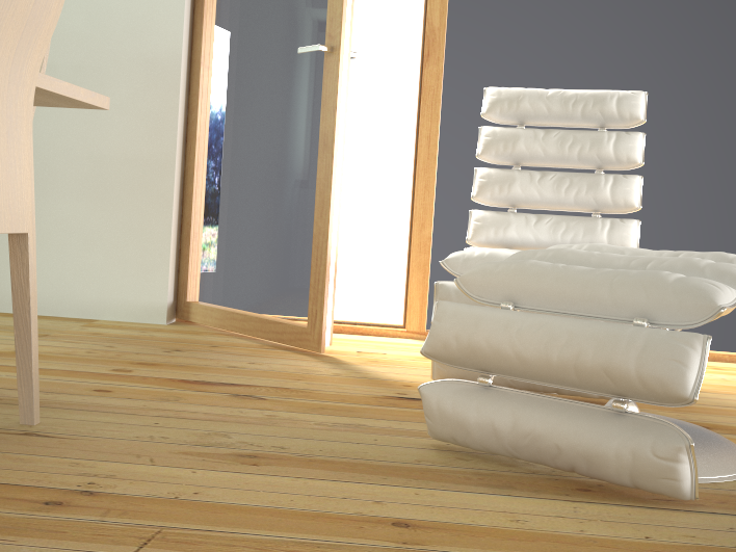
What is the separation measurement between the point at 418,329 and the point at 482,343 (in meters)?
1.89

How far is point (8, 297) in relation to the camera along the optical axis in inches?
143

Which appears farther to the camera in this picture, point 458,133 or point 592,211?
point 458,133

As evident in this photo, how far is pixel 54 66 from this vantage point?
3.57m

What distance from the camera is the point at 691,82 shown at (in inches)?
140

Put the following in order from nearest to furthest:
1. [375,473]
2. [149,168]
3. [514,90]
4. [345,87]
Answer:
[375,473] < [345,87] < [514,90] < [149,168]

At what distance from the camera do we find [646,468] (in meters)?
1.59

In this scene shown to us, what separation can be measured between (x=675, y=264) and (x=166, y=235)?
2228 mm

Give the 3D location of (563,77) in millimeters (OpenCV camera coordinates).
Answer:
(767, -778, 3596)

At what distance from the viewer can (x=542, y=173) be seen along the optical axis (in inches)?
124

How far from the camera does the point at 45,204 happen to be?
360 centimetres

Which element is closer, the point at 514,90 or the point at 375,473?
the point at 375,473

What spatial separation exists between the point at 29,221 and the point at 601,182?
1922 mm

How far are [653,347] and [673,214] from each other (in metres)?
2.16

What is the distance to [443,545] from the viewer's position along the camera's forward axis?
1331mm

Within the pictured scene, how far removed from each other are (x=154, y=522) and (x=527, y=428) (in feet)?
2.36

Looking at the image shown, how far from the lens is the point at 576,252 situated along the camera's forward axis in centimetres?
201

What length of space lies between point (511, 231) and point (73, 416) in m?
1.64

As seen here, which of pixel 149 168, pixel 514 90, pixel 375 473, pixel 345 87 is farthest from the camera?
pixel 149 168

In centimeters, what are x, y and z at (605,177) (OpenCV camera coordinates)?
(79, -33, 309)

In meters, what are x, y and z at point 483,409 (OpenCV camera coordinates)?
(0.22, 0.26, 1.79)

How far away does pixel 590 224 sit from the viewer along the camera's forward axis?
3.04 m

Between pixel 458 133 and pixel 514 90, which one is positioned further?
pixel 458 133
